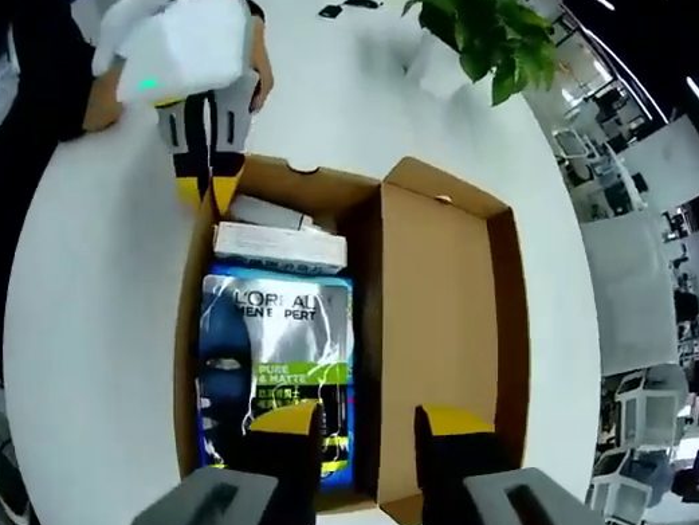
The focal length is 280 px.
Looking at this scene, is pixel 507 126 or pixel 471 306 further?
pixel 507 126

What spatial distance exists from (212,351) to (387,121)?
16.88 inches

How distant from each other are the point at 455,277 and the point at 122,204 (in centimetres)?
39.0

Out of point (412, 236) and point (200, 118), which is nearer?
point (200, 118)

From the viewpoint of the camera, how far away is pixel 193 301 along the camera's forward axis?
203 mm

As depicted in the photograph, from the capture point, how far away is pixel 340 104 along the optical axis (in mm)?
416

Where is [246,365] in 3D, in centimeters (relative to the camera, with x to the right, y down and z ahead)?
(-8.1, 7.9, 20.0)

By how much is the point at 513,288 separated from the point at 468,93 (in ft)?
1.974

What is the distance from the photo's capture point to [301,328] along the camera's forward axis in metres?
0.225

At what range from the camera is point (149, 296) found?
24.2cm

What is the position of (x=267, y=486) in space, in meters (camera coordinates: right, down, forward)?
(-0.021, 0.056, 0.053)

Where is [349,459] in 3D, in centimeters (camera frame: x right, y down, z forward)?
(-0.1, 17.0, 20.2)

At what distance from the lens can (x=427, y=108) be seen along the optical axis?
0.501m

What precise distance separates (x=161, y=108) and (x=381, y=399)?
0.283 m

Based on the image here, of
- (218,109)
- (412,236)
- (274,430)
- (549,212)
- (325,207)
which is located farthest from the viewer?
(549,212)

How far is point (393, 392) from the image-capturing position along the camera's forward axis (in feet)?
0.684

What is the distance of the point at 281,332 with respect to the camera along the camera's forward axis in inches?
8.58

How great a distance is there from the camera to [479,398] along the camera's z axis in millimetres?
245

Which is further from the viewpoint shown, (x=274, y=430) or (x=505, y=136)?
(x=505, y=136)

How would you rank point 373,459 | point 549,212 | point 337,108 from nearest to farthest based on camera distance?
point 373,459, point 337,108, point 549,212

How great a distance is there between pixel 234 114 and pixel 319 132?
0.746 feet

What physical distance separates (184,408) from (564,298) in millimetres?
676

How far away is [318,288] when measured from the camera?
0.788ft
